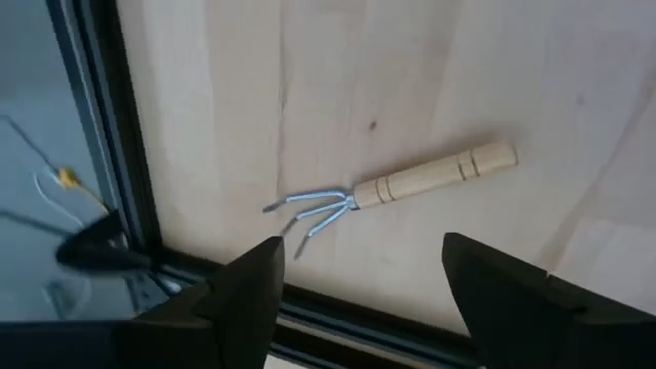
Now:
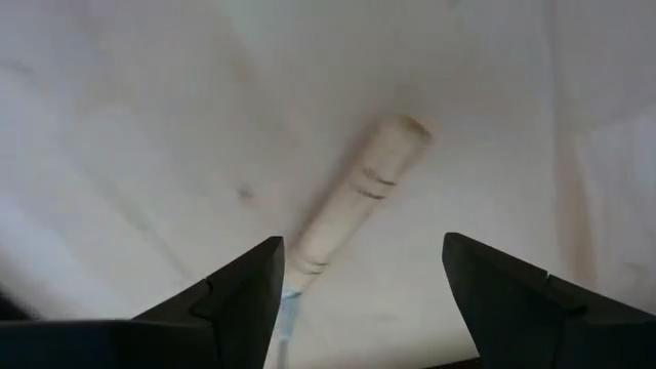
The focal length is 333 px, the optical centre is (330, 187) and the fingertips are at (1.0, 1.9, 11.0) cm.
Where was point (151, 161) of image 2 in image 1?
[333, 68]
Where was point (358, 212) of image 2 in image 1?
[447, 179]
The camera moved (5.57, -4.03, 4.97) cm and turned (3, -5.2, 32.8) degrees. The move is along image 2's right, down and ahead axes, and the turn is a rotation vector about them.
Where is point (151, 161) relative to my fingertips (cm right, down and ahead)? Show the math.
Same point in image 1: (333, 68)
Lens distortion: small
With the camera's turn undone = (333, 68) rotated by (-3, 5.2, -32.8) degrees = (302, 95)
Parallax in x = 302 - 151 = 151 px
Pixels from centre = 302 - 330 = -28 px
Depth = (focal length · move right - pixels from centre · move ahead) / parallax = (333 · 5.57 - (-28) · 4.97) / 151 = (1854.81 - (-139.16)) / 151 = 1993.97 / 151 = 13.2 cm
Right of the camera = (x - centre x) · depth / focal length = (151 - 330) · 13.2 / 333 = -7.1 cm
Down from the camera = (y - centre y) · depth / focal length = (161 - 187) · 13.2 / 333 = -1.0 cm
Offset = (right, down, depth) - fingertips = (-7.1, -1.0, 13.2) - (1.0, 1.9, 11.0) = (-8.1, -2.9, 2.2) cm
Would the fingertips close on that exact spot? no
